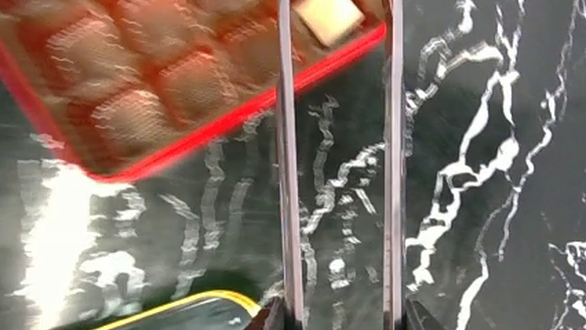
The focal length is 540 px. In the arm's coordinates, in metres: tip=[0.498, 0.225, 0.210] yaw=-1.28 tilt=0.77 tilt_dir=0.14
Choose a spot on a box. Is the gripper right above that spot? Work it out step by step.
Box: pixel (113, 108)
Spot straight below the gripper: (303, 233)
Error right in the picture ≈ -0.108 m
Error up in the picture ≈ 0.076 m
Picture right, in the arm's axes = (cos(yaw), sin(yaw)) = (cos(-1.28), sin(-1.28)) = (0.287, -0.958)
Picture up, in the arm's axes = (-sin(yaw), cos(yaw)) = (0.958, 0.287)
Move = error right × picture right + error up × picture up = -0.108 × (0.287, -0.958) + 0.076 × (0.958, 0.287) = (0.042, 0.125) m
Target = tip + move = (0.498, 0.225) + (0.042, 0.125) = (0.540, 0.350) m
Length of the move = √(0.042² + 0.125²) = 0.132 m
Lined up (within 0.02 m)? 0.132 ≥ 0.02, so no
